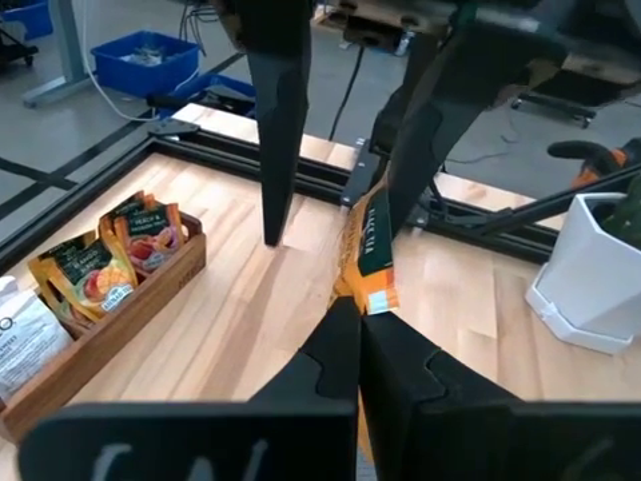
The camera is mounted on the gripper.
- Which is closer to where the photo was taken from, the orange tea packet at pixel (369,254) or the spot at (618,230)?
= orange tea packet at pixel (369,254)
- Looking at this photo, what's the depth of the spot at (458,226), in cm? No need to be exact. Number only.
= 61
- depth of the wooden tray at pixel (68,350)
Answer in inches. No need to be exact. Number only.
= 14
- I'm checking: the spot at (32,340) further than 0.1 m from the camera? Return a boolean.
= true
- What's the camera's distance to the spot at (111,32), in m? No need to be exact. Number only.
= 3.12
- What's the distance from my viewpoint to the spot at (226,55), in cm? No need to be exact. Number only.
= 330
